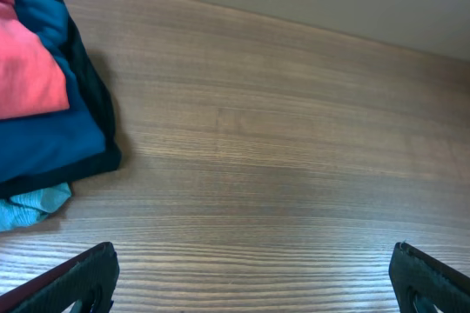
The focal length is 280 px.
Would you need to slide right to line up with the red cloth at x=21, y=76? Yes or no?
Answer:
no
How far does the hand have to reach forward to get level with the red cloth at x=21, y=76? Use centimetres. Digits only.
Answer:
17.3
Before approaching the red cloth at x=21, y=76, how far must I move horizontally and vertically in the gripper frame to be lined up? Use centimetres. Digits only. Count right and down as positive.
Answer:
[-20.0, -2.9]
